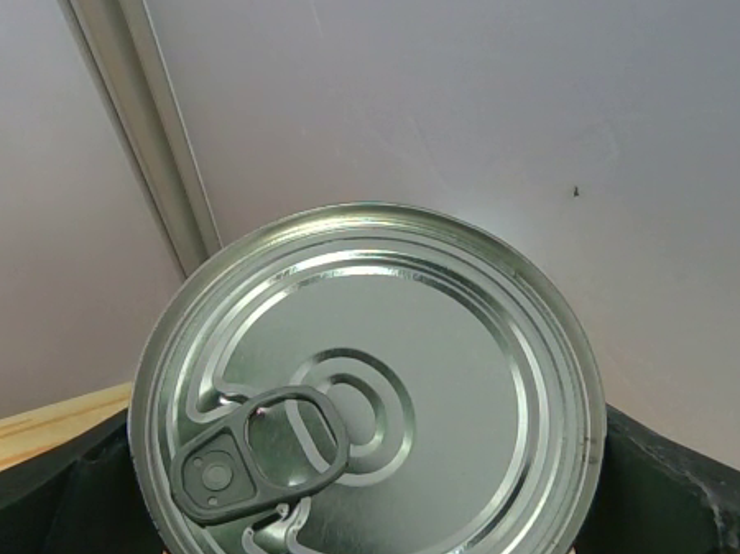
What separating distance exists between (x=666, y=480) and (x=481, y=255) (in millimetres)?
44

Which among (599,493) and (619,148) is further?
(619,148)

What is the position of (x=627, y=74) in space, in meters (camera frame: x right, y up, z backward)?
(0.064, 0.050, -0.162)

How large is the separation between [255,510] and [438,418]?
3.0cm

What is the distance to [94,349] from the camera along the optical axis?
1.587 ft

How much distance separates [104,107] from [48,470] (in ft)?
1.08

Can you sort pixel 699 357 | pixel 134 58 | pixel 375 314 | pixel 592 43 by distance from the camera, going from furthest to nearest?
pixel 134 58
pixel 699 357
pixel 592 43
pixel 375 314

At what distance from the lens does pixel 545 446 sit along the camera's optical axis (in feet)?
0.31

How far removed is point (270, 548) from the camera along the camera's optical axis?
0.09 metres

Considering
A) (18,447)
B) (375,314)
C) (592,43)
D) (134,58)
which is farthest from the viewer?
(134,58)

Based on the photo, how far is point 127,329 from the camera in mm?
500

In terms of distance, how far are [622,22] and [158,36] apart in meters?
0.26

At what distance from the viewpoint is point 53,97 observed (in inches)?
13.52

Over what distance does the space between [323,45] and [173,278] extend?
30.8 centimetres

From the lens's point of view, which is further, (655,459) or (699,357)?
(699,357)

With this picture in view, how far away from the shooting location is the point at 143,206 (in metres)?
0.44

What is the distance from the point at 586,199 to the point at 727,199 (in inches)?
1.65

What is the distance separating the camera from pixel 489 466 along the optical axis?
0.305 feet

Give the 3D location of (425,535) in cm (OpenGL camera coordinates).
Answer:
(0.8, -3.6, -8.9)

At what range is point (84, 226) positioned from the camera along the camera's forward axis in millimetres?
410

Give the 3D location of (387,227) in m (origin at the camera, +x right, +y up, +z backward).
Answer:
(0.003, 0.008, -0.108)

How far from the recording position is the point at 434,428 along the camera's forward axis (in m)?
0.10

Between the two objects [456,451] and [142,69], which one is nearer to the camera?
[456,451]
